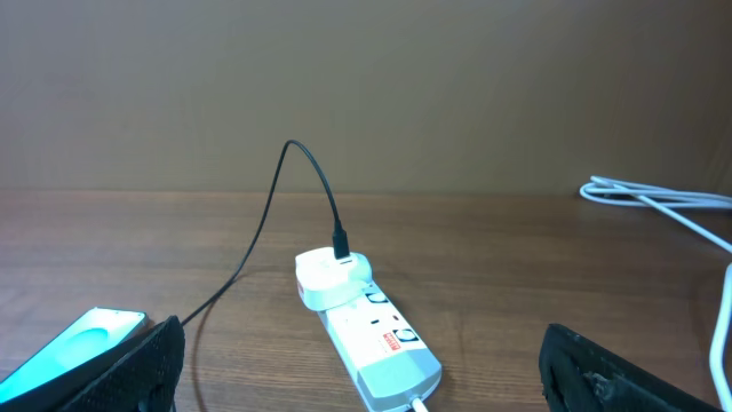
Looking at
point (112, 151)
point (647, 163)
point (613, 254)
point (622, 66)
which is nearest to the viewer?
point (613, 254)

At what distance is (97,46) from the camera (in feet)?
1.89

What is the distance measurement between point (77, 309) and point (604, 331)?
52.8cm

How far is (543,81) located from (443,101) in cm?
14.9

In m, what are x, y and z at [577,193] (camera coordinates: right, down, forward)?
(0.362, -0.018, 0.622)

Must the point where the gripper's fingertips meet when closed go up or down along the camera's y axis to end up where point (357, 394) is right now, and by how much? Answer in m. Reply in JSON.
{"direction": "down", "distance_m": 0.113}

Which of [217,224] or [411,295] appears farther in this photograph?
[217,224]

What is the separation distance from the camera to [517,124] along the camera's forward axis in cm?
58.1

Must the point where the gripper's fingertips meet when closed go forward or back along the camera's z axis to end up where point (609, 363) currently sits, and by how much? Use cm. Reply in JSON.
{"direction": "back", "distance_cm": 2.4}

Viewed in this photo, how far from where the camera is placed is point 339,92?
58.0 centimetres

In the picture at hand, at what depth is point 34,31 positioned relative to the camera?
0.57 meters

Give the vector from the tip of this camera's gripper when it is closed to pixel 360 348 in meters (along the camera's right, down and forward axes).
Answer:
(-0.001, 0.081, 0.205)

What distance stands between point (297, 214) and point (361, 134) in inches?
6.56

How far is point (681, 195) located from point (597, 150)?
13.8 centimetres

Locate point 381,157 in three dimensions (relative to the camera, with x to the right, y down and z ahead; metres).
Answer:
(0.032, -0.079, 0.623)

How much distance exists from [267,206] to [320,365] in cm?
32.2

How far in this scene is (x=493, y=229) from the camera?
1.712ft

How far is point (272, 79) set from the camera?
22.80 inches

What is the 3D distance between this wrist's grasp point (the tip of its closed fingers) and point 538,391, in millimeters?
261

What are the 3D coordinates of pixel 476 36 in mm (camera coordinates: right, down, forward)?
(163, -242, 530)

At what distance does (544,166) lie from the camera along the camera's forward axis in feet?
1.99

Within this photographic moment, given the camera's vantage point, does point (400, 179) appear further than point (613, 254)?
Yes

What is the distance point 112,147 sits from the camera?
652 millimetres

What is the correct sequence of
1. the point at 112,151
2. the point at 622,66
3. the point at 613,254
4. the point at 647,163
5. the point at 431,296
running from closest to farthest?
1. the point at 431,296
2. the point at 613,254
3. the point at 622,66
4. the point at 647,163
5. the point at 112,151

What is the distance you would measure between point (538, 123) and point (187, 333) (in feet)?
1.82

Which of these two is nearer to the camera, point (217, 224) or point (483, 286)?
point (483, 286)

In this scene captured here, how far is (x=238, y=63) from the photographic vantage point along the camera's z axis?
0.57 metres
